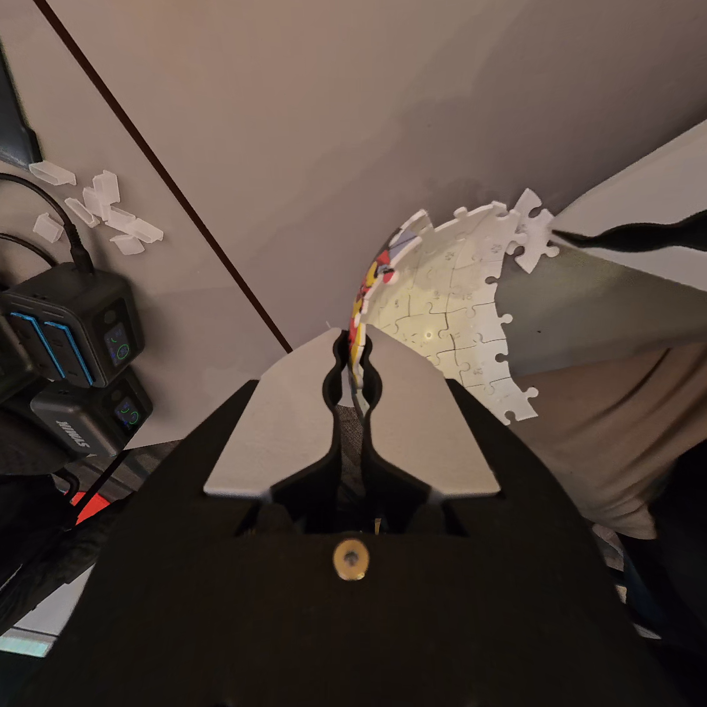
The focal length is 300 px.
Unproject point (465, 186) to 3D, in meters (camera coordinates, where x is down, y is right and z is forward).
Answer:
(-0.081, 0.054, 0.144)

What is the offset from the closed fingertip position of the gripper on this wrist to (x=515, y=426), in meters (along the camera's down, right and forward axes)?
(0.083, 0.160, 0.151)

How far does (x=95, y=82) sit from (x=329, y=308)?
0.521 feet

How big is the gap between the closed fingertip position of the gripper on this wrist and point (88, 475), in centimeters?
288.9

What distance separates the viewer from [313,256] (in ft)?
0.581

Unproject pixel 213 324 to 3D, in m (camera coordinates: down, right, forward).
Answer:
(-0.023, -0.111, 0.235)

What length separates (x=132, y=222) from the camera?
0.184 meters

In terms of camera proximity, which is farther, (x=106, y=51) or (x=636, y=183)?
(x=106, y=51)

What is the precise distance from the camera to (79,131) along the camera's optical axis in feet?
0.519

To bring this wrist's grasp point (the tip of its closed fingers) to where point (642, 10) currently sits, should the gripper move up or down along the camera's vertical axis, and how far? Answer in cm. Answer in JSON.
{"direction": "up", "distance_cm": 10.9}

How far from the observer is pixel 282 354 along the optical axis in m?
0.246

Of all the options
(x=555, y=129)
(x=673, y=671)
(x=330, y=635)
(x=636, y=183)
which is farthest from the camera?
(x=673, y=671)

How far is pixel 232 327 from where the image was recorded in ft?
0.769

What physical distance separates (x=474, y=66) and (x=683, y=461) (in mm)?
346

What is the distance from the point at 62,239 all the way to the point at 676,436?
0.494m

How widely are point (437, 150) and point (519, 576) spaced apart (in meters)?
0.157

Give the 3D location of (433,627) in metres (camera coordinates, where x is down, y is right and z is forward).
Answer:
(0.039, 0.011, 0.042)

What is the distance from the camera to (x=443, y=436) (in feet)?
0.247

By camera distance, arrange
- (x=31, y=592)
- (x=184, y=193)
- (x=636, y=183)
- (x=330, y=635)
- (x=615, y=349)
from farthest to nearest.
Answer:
(x=31, y=592), (x=615, y=349), (x=184, y=193), (x=636, y=183), (x=330, y=635)

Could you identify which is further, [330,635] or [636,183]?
[636,183]

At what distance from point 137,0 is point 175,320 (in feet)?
0.575

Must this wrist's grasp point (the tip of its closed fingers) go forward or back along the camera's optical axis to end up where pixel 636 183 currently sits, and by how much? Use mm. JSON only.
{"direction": "back", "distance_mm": 43}

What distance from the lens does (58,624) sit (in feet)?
9.621

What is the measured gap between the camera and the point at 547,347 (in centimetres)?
19.7

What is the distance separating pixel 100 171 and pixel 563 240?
250 mm

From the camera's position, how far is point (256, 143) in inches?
5.64

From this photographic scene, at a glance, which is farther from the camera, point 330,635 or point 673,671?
point 673,671
